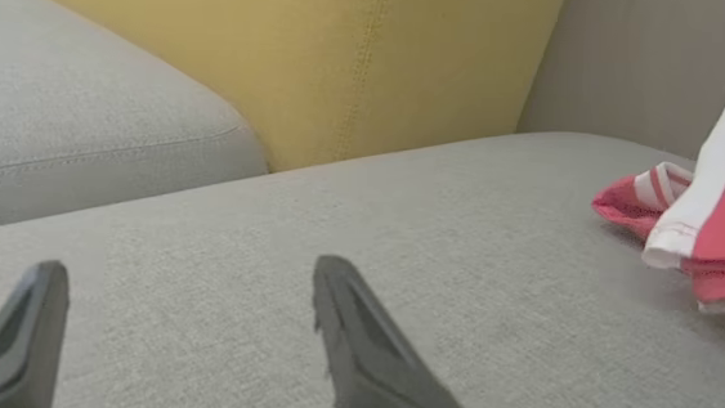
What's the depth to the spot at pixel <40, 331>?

7.9 cm.

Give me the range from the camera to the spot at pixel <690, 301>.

35.2 cm.

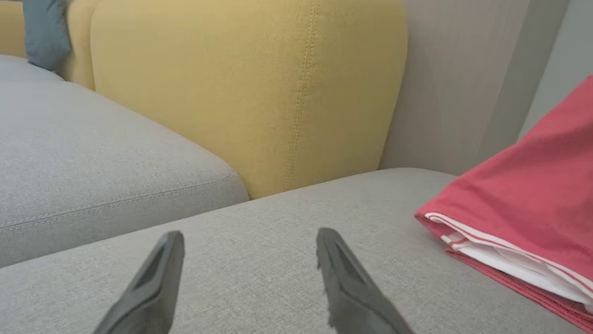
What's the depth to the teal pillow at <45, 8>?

136.5 cm.

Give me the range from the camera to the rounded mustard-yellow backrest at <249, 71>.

62.9 cm.

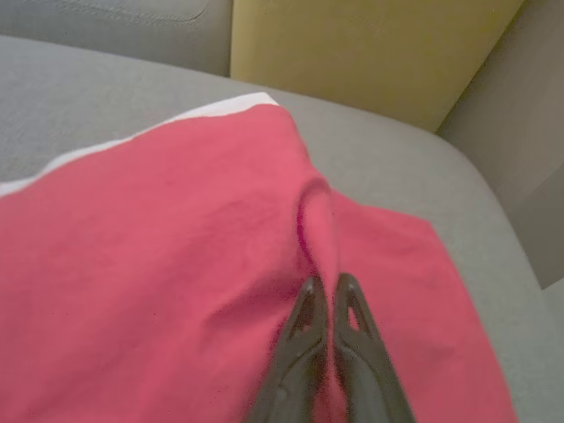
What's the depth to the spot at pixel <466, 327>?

21.1 cm.

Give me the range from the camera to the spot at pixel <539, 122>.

37.6 cm.

